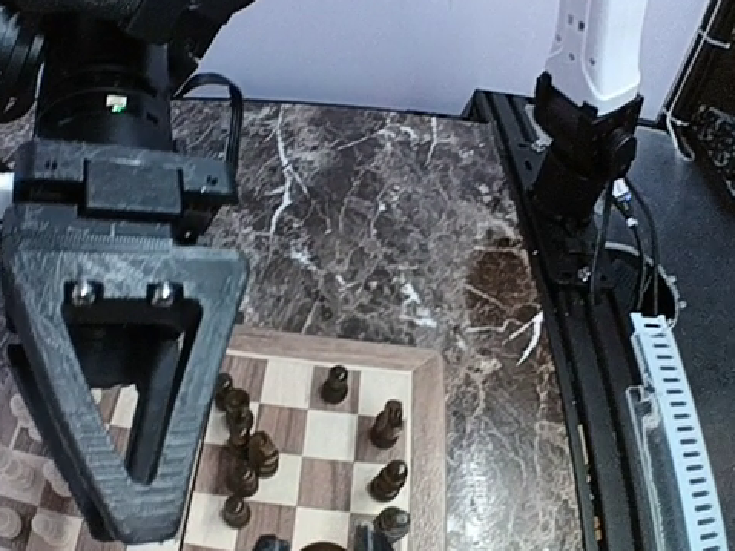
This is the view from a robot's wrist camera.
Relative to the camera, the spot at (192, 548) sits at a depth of 0.243 metres.
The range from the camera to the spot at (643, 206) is 0.514 metres.
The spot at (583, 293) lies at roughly 0.430 metres from the camera.
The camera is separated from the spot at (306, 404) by 0.310 metres.
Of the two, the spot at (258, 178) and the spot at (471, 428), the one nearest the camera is the spot at (471, 428).
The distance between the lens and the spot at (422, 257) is 0.435 metres.
